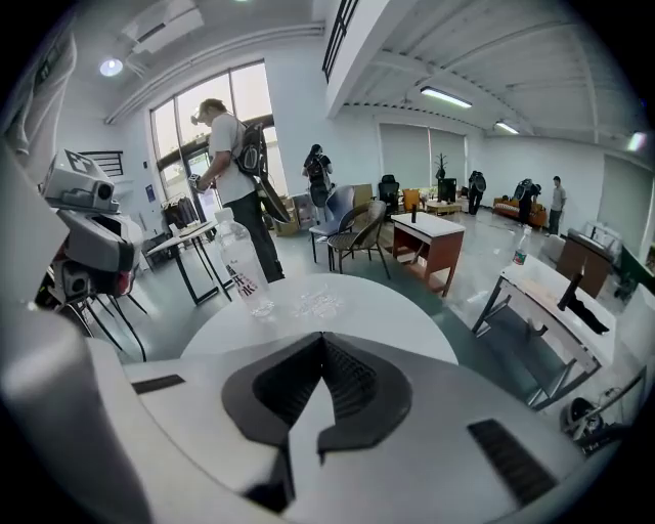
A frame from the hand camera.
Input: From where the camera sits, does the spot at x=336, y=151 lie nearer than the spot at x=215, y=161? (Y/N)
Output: N.
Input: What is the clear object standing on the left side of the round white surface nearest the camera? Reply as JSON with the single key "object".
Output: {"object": "bottle"}
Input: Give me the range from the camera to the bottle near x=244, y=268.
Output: About 0.26 m.
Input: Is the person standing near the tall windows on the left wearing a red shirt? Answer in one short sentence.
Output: No, that person's shirt is white.
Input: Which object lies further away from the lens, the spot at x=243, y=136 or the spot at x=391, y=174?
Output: The spot at x=391, y=174.
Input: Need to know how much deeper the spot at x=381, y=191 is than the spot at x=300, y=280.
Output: About 3.17 m.
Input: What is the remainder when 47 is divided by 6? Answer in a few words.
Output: 5
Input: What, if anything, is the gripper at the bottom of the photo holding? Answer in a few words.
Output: Nothing
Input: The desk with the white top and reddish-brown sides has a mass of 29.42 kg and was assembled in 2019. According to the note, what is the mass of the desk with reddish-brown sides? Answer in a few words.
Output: 29.42 kg
